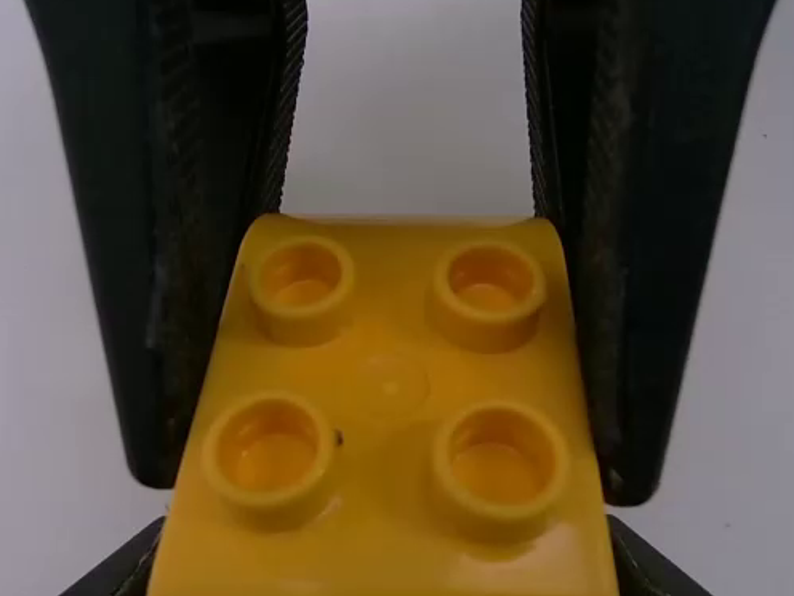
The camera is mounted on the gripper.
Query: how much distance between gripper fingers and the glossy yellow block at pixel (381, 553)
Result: ~0.044 metres.
